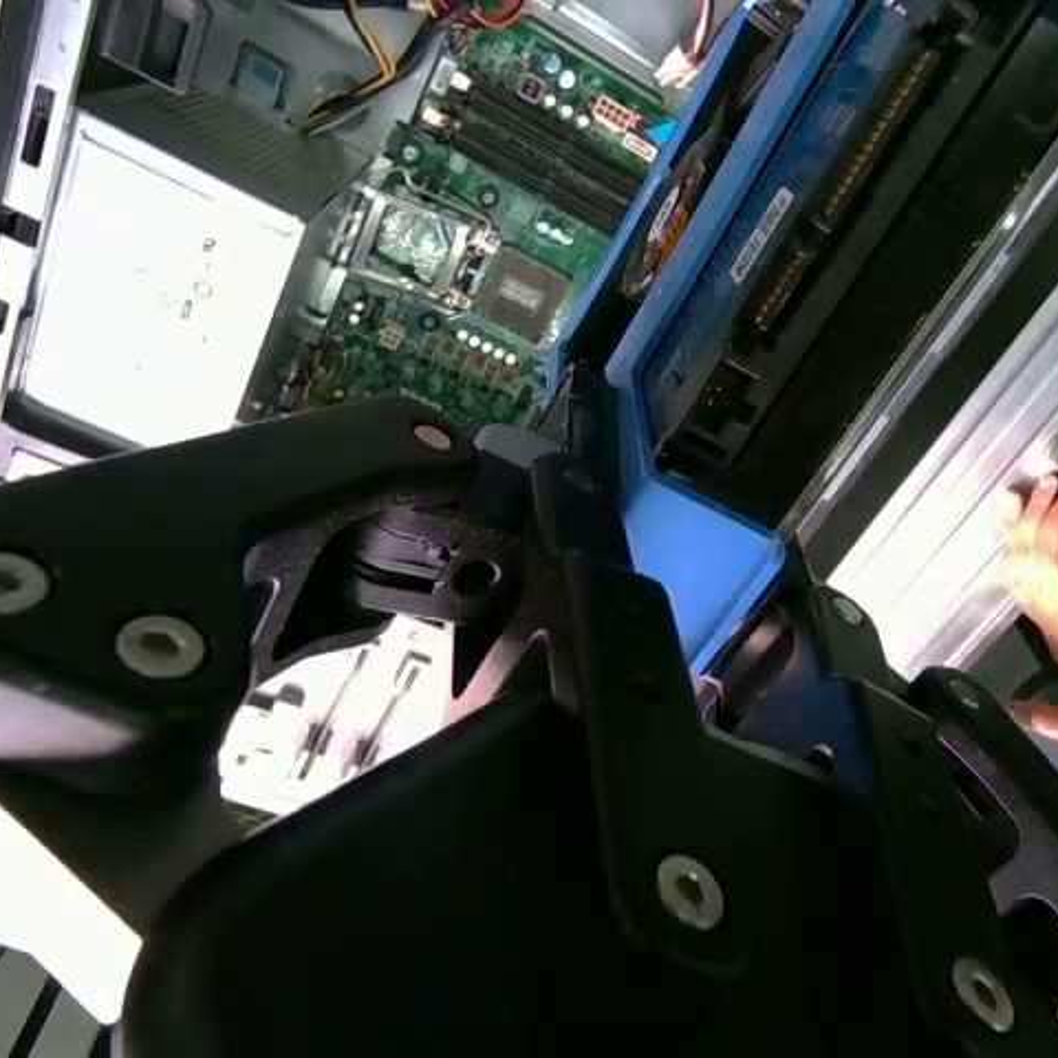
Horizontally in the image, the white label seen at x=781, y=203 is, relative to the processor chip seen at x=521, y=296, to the right.
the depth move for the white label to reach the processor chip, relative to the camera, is farther
